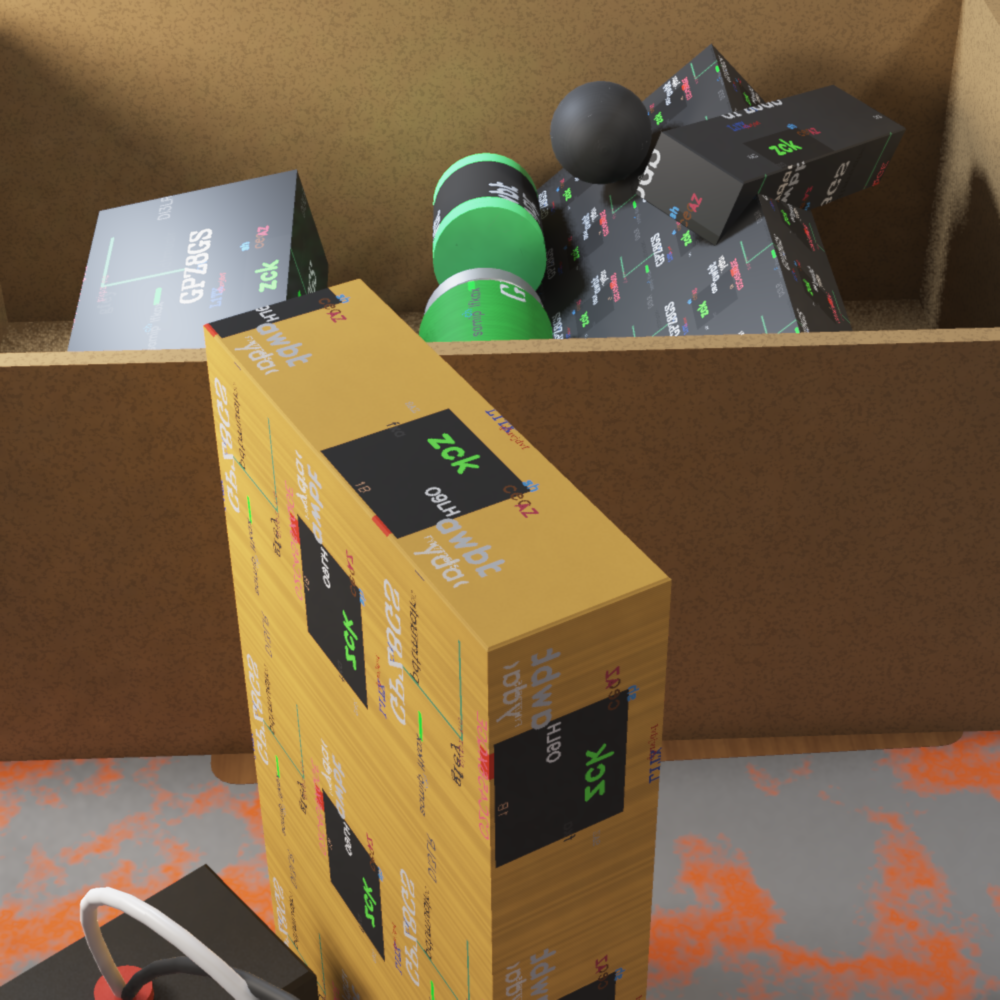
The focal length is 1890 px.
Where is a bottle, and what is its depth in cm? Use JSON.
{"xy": [488, 220], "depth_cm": 99.5}
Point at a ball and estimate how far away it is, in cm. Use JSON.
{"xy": [600, 132], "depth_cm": 100.8}
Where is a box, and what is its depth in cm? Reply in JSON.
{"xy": [434, 671], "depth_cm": 51.9}
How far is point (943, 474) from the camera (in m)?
0.807
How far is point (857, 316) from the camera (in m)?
1.195
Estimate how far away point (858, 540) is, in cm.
82.8
